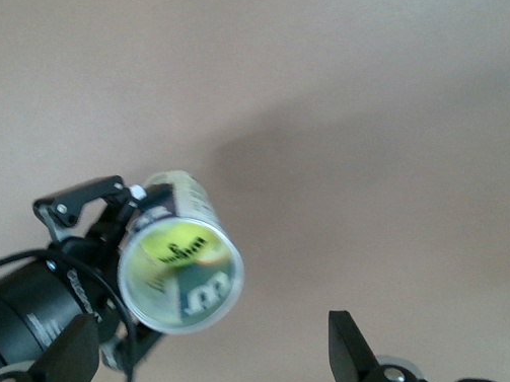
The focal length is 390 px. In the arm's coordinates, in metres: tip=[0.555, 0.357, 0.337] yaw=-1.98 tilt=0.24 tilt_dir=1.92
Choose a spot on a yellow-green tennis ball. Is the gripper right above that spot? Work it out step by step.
Yellow-green tennis ball: pixel (172, 242)
Spot straight below the gripper: (276, 150)
Error right in the picture ≈ -0.051 m
Error up in the picture ≈ -0.013 m
Picture right, in the arm's axes = (cos(yaw), sin(yaw)) = (cos(-1.98), sin(-1.98)) = (-0.398, -0.917)
Picture up, in the arm's axes = (-sin(yaw), cos(yaw)) = (0.917, -0.398)
Move = error right × picture right + error up × picture up = -0.051 × (-0.398, -0.917) + (-0.013) × (0.917, -0.398) = (0.008, 0.052) m
New position = tip + move = (0.555, 0.357) + (0.008, 0.052) = (0.563, 0.409) m
Distance to move = √(0.008² + 0.052²) = 0.053 m
Lined up (within 0.02 m)? 0.053 ≥ 0.02, so no
